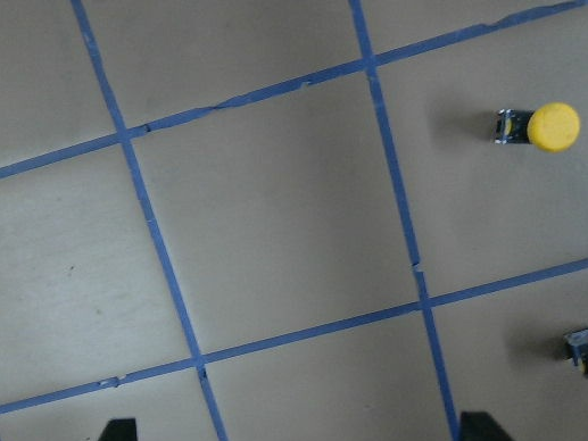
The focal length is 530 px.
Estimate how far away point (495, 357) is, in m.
0.54
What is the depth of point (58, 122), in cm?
50.0
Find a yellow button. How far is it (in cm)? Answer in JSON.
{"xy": [553, 129], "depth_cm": 41.0}
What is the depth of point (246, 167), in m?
0.50
